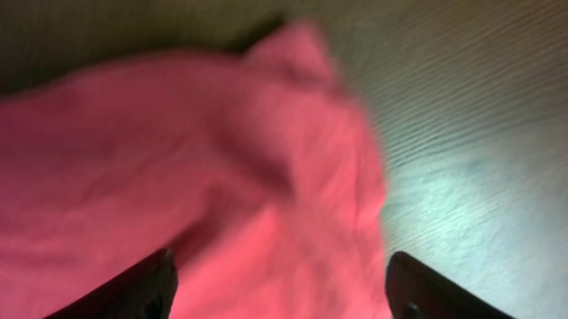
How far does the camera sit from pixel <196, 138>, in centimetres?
Around 13.8 centimetres.
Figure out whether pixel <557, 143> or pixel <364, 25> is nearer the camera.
It's pixel <364, 25>.
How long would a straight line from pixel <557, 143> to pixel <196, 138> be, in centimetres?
It comes to 19.3 centimetres.
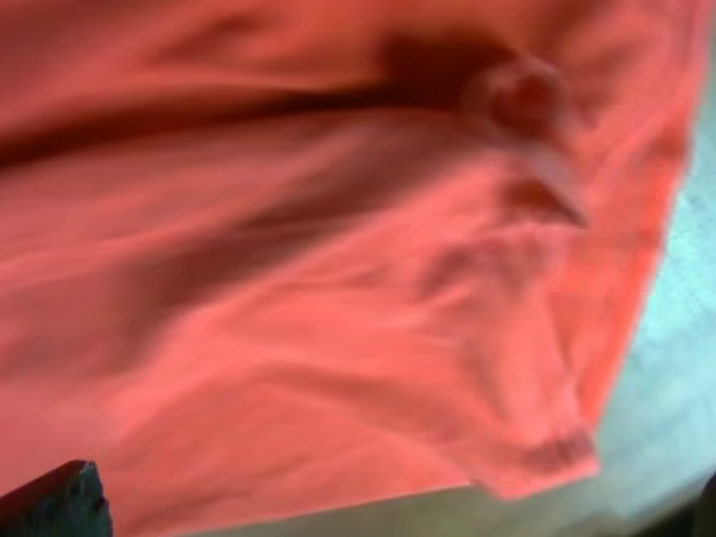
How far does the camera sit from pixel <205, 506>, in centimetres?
Around 27.9 centimetres.
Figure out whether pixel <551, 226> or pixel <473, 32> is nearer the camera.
It's pixel <473, 32>.
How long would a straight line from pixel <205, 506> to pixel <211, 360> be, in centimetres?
It comes to 7.4 centimetres.
